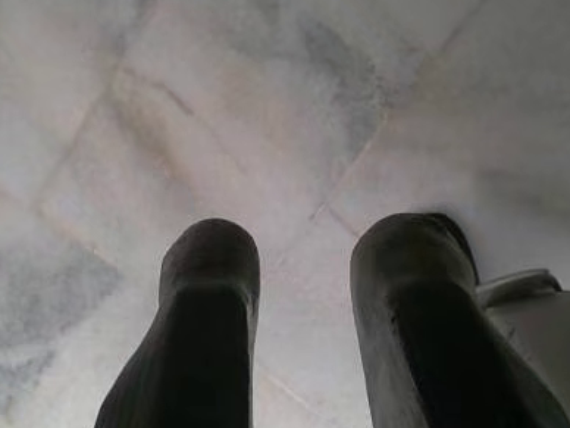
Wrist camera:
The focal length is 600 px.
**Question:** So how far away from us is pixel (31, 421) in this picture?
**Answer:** 69.1 centimeters

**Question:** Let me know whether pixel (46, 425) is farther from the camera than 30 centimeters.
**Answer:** yes

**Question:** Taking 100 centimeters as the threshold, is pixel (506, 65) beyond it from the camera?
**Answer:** no

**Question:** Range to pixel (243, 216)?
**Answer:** 63.1 centimeters

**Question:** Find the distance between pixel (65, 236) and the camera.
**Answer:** 66.3 centimeters

